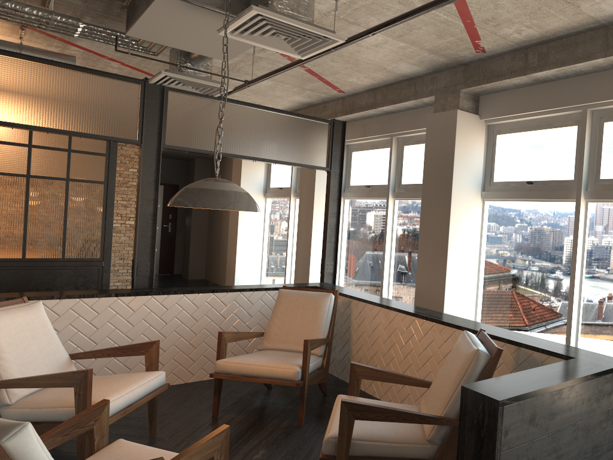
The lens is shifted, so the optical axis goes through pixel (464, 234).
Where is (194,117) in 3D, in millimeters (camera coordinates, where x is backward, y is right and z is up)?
(-5029, -2732, 1184)

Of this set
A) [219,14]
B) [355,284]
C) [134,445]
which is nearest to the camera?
[134,445]

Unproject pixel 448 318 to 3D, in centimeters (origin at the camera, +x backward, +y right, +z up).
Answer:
(-390, -12, -65)

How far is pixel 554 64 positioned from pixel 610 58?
49 cm

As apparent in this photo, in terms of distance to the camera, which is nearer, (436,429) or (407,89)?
(436,429)

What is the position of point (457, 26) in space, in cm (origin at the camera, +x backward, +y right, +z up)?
(-388, -6, 162)

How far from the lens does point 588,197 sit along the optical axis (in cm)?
422

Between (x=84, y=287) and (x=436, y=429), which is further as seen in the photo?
(x=84, y=287)

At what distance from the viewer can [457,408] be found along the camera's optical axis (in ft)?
8.78

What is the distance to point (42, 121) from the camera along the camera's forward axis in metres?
4.23

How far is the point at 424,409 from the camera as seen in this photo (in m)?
2.95

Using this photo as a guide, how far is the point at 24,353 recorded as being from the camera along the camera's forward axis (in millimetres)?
2946

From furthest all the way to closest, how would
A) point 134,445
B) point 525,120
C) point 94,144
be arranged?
1. point 94,144
2. point 525,120
3. point 134,445

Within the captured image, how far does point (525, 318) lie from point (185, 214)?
10.0m

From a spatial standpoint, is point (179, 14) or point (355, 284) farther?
point (355, 284)

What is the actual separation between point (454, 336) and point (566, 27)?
247 cm

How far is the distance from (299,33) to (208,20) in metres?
0.74

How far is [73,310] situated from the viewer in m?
3.85

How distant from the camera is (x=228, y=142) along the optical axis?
5.27 meters

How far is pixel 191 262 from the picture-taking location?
35.7 feet

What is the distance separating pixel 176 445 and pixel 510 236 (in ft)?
10.4

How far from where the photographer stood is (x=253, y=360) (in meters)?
3.71

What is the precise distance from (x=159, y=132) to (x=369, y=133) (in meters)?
2.40
